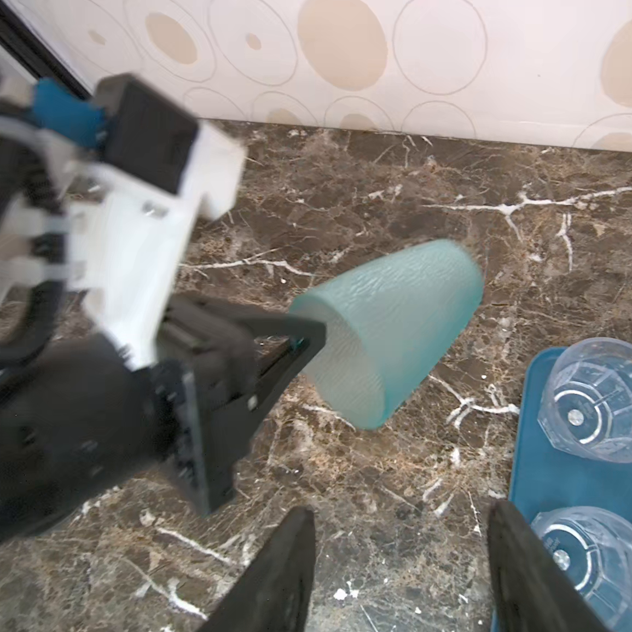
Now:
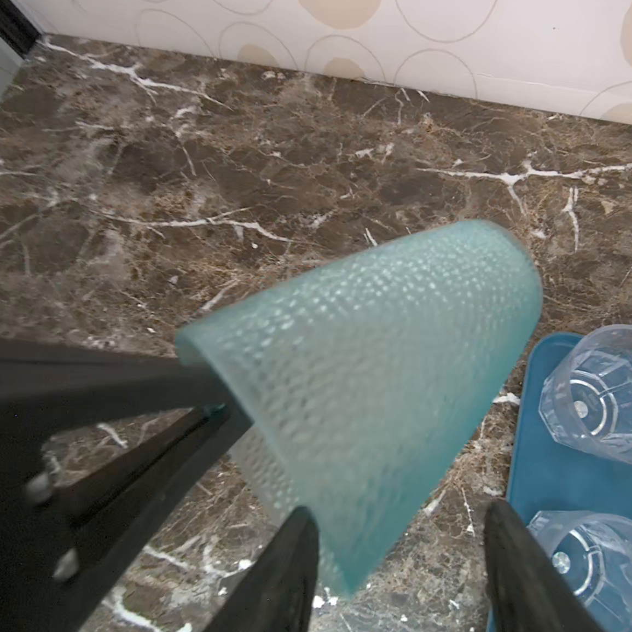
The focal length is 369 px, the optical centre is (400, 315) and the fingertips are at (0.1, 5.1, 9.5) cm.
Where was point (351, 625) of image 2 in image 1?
[370, 616]
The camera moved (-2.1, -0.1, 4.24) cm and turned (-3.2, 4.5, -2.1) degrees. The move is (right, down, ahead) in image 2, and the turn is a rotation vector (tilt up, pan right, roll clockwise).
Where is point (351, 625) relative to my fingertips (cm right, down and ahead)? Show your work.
Same point in image 1: (370, 616)
Lens distortion: small
With the camera's turn undone = (370, 616) rotated by (3.2, -4.5, 2.1) degrees = (332, 584)
Shift in y = 584 - 625 = -41 px
Pixels from centre = 584 - 315 = 269 px
Depth = (focal length × move down - pixels from centre × move ahead) / shift = (369 × (-0.1) - 269 × 4.24) / (-41) = (-36.9 - 1140.56) / (-41) = -1177.46 / (-41) = 28.7 cm
Right of the camera ≈ -3.8 cm
Down from the camera ≈ 22.6 cm
From the fingertips = (right, down, depth) - fingertips = (-3.8, 22.6, 28.7) - (0.1, 5.1, 9.5) = (-3.9, 17.5, 19.2) cm
Between the fingers? no
